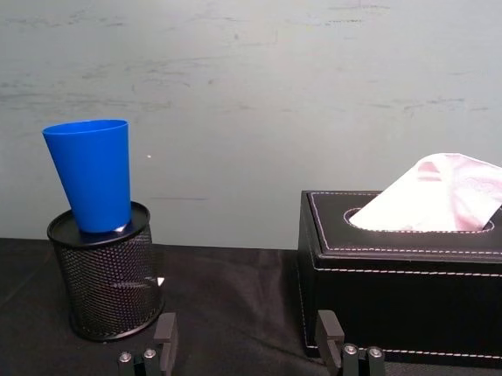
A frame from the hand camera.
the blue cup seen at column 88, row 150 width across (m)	0.051
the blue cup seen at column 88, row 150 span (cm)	9.4
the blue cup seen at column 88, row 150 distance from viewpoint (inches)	9.6
